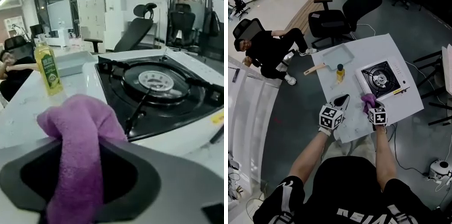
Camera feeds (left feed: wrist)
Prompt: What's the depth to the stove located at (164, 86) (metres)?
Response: About 0.214 m

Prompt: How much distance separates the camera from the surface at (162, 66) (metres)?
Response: About 0.257 m

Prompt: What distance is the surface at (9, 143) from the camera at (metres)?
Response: About 0.193 m

